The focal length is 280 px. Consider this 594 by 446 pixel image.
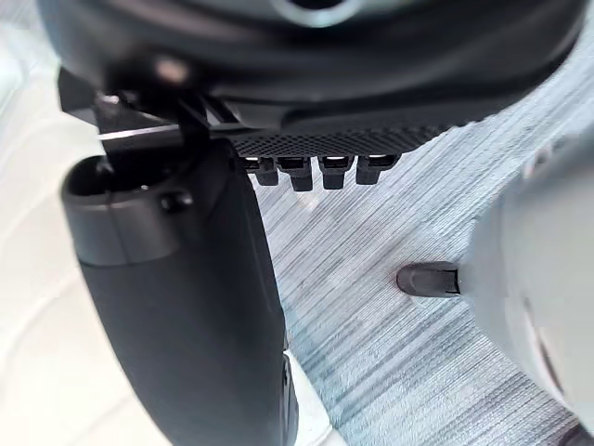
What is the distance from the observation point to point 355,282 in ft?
2.049

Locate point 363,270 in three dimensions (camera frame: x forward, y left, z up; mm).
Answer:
(621, -132, -99)

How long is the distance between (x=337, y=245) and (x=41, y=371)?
0.541 metres

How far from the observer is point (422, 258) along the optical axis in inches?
22.86

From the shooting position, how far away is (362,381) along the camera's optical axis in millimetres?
592

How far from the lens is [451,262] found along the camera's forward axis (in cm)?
56.0

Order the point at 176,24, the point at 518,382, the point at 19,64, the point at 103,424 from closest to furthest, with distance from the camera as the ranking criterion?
the point at 176,24 < the point at 103,424 < the point at 518,382 < the point at 19,64

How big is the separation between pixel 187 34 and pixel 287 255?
0.667 meters

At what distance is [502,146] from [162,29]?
68.1 cm

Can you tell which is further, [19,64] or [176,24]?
[19,64]

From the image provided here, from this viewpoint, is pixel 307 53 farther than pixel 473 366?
No

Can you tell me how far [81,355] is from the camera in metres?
0.351

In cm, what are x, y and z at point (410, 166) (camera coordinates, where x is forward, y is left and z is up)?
(62.1, -23.7, 13.2)

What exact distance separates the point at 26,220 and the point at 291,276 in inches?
20.09

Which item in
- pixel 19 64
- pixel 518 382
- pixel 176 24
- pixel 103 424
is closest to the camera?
pixel 176 24

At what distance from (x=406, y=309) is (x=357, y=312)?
0.103 metres

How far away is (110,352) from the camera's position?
34.5 centimetres

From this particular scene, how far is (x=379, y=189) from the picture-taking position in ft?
2.096

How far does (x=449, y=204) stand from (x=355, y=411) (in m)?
0.475

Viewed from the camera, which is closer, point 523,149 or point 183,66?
point 183,66

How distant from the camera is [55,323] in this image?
14.85 inches

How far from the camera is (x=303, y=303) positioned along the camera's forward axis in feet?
2.170

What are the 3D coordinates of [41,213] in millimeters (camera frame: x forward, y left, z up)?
(454, 434, 22)
